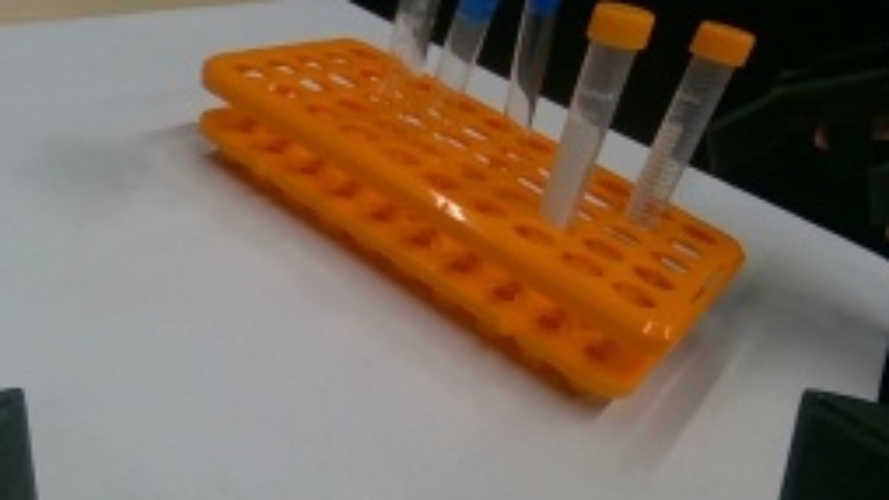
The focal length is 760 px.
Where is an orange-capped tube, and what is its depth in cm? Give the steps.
Location: (621, 22)
Edges: (554, 225), (627, 6)
Apparent size = sqrt((627 - 554)**2 + (225 - 6)**2) = 231 px
Real size ~ 8.3 cm
Distance = focal length * real size / apparent size = 760 * 8.3 / 231 = 27.3 cm
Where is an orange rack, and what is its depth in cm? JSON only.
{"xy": [411, 169], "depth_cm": 31.7}
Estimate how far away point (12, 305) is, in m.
0.26
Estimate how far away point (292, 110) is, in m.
0.33
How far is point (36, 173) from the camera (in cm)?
33.2
